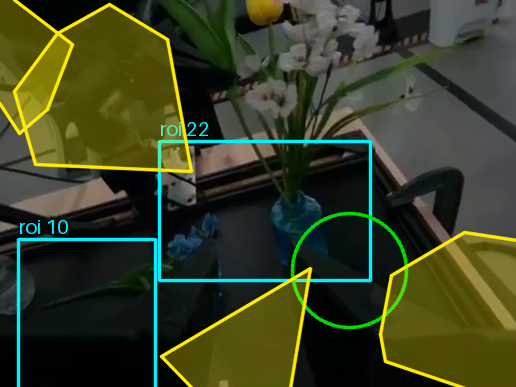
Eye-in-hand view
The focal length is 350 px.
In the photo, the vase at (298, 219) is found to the right of the gripper.
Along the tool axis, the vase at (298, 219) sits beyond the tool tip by 271 millimeters.
